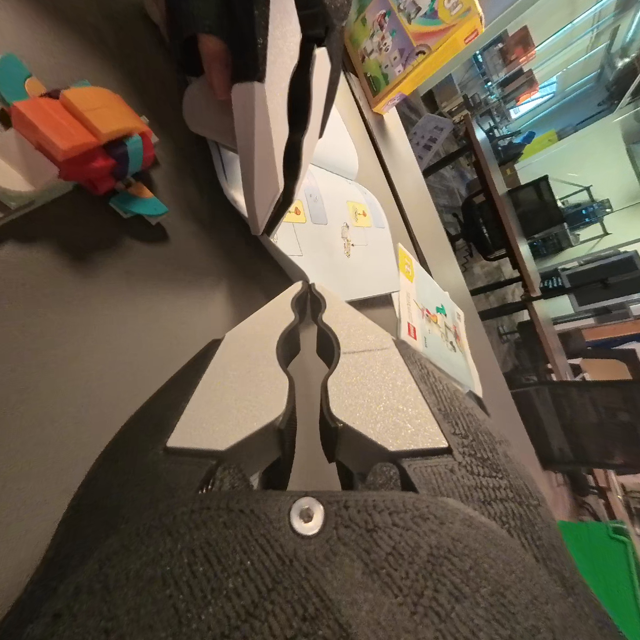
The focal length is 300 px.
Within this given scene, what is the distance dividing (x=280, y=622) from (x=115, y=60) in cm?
22.2

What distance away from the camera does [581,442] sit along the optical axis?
1.623 metres

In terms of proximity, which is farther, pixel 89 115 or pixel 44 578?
pixel 89 115

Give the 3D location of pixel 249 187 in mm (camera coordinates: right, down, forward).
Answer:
(-34, -64, 139)

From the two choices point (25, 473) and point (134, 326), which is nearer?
point (25, 473)

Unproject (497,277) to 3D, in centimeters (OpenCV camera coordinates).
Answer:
(294.6, -73.1, 503.3)

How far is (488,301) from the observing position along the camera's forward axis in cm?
418.1

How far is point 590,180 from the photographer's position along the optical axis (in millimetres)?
4977

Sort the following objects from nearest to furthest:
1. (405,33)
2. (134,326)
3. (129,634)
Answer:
(129,634) < (134,326) < (405,33)

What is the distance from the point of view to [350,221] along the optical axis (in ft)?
0.791

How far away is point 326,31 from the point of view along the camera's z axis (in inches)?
5.87

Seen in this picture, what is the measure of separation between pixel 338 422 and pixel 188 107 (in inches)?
6.57

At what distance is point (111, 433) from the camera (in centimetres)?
10.3

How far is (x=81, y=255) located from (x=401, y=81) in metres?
0.437

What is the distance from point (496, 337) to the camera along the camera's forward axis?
12.806 ft

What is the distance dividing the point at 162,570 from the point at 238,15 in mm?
164

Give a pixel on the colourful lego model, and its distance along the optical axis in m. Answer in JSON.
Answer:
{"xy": [72, 142], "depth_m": 0.091}

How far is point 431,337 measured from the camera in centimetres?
32.4
